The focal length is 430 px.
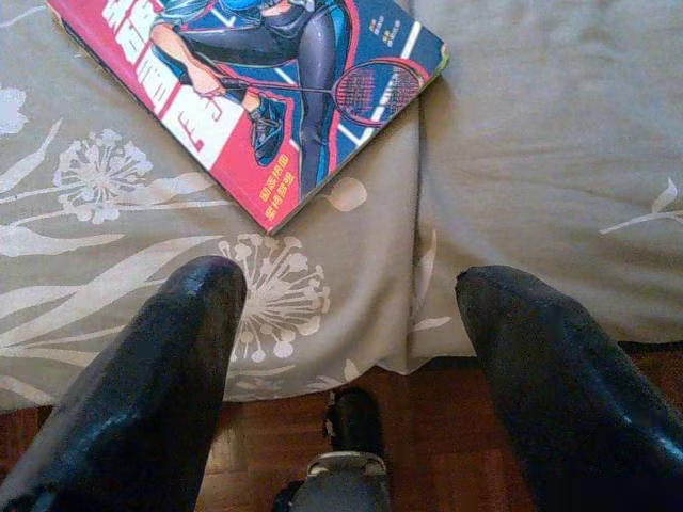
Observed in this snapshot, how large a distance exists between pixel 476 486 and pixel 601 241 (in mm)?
542

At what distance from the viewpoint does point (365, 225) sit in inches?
9.72

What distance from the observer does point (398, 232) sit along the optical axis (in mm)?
249

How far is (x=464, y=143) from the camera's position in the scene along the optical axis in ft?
0.814

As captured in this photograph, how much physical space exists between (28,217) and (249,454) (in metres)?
0.513

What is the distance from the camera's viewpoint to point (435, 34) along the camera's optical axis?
25.5 centimetres

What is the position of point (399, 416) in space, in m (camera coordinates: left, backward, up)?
(-0.096, -0.657, -0.254)

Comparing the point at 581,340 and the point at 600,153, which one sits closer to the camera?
the point at 581,340

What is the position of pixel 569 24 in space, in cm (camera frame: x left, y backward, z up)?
(-14.0, -25.3, 13.7)

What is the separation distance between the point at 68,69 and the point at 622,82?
13.09 inches

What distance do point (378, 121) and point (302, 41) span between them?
65 millimetres

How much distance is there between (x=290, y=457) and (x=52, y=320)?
1.563ft

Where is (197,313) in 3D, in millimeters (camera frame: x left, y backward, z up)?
(24, -73, -10)

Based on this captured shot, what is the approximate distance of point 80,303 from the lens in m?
0.254

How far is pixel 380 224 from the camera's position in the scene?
247 mm

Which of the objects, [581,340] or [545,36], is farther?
[545,36]

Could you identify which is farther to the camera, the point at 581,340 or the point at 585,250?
the point at 585,250

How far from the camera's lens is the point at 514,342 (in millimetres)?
80

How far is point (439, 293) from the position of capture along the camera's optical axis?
0.872 feet

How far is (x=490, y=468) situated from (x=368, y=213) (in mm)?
577

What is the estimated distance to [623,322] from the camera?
0.892ft
